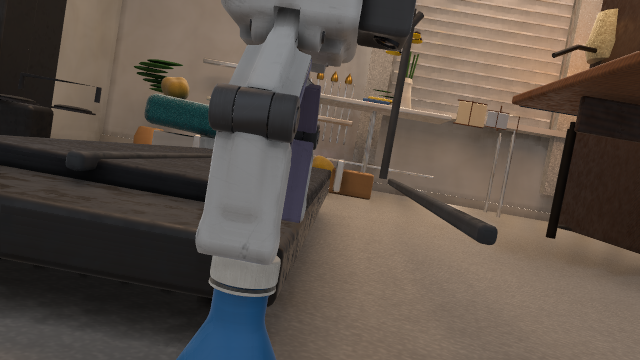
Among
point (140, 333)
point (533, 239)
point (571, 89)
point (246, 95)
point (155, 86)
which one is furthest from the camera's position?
point (155, 86)

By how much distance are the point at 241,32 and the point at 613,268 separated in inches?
93.42

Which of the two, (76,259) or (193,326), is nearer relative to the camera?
(76,259)

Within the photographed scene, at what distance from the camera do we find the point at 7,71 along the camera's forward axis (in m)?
2.724

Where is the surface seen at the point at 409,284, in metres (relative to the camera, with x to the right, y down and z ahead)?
(0.214, 0.249, 1.188)

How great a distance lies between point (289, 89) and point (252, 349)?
12.5 cm

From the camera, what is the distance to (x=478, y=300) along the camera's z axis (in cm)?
115.0

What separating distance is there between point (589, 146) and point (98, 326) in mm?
4072

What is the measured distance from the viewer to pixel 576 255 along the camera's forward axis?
2.379 metres

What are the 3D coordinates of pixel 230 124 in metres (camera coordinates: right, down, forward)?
(-0.027, -0.017, 0.151)

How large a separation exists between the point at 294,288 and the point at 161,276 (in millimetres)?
436

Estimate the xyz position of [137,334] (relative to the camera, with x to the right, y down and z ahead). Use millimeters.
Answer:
(-237, 200, 646)

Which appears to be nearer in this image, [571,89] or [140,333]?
[140,333]

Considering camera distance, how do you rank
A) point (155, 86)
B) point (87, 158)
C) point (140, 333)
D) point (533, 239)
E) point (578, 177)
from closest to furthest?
point (140, 333) → point (87, 158) → point (533, 239) → point (578, 177) → point (155, 86)

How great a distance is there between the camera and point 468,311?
3.411 feet

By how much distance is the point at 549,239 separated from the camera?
2.951m

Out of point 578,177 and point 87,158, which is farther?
point 578,177

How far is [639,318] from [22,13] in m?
3.149

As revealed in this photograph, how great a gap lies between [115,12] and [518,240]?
163.53 inches

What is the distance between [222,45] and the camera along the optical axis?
4.814 m

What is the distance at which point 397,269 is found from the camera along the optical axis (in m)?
1.336

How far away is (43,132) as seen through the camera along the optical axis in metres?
2.199

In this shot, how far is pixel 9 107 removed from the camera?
6.866 feet
